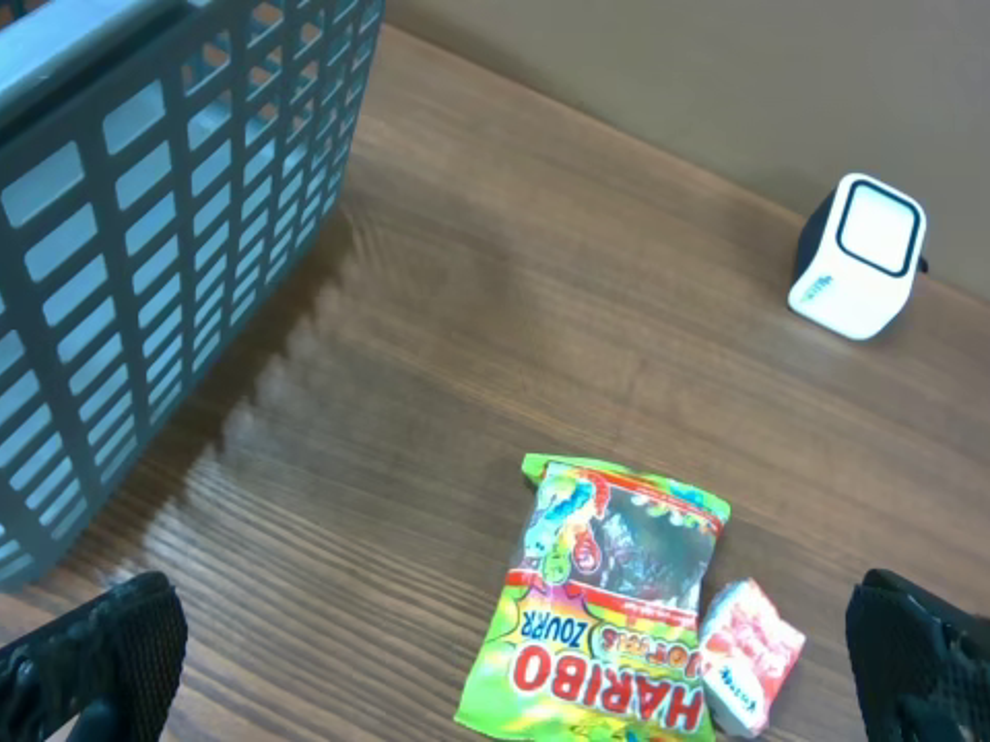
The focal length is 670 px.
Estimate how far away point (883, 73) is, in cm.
58.2
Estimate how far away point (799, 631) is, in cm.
43.2
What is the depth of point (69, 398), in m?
0.248
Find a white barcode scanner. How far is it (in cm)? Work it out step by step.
Location: (863, 233)
Edges: (825, 324), (893, 187)
Span in pixels = √((893 - 825)² + (324 - 187)²) = 153 px
Actual span ≈ 13.9 cm
Distance = focal length × actual span / span in pixels = 670 × 13.9 / 153 = 60.9 cm
